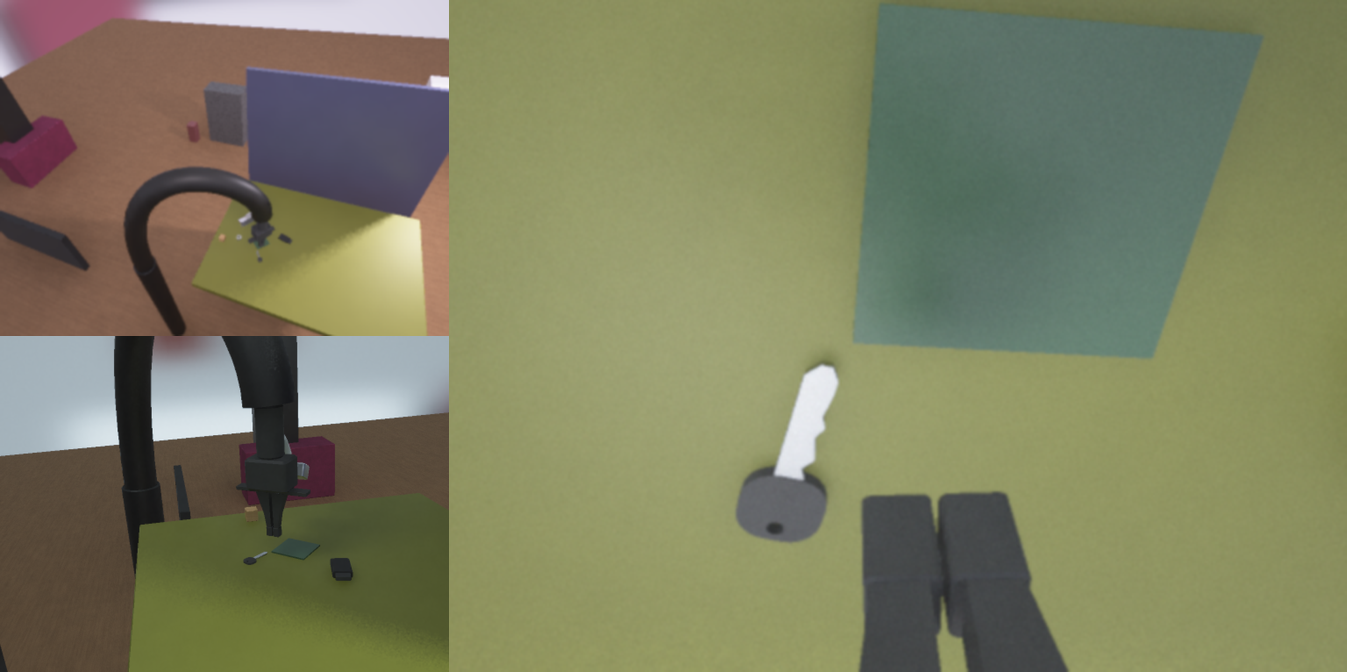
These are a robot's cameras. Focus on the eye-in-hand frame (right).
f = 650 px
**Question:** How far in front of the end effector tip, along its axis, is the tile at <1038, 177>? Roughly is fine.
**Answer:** 4 cm

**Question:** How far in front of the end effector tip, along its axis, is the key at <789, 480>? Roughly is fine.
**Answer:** 3 cm

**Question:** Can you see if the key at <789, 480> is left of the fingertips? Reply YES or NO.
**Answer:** YES

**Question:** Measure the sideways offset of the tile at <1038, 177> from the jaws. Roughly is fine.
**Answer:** 2 cm right

